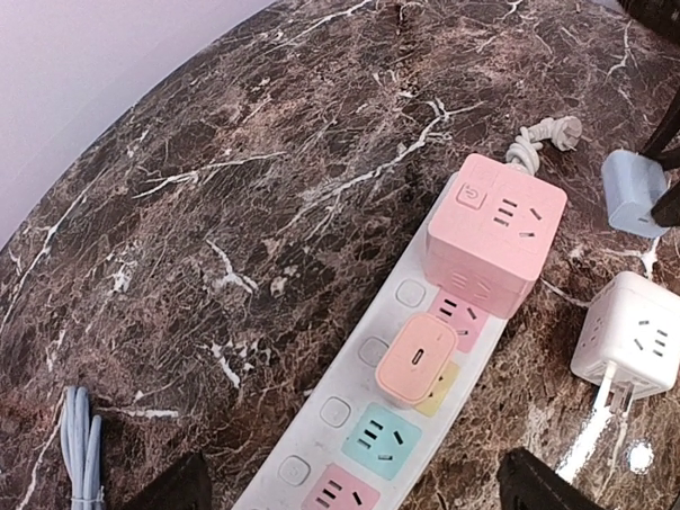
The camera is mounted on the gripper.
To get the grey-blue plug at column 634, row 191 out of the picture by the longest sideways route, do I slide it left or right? left
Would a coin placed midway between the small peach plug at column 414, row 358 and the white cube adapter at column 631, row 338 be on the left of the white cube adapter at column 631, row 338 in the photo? yes
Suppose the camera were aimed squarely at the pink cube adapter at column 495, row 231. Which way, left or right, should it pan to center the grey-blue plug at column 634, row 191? right
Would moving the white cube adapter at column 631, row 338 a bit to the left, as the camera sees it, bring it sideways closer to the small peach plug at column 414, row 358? yes
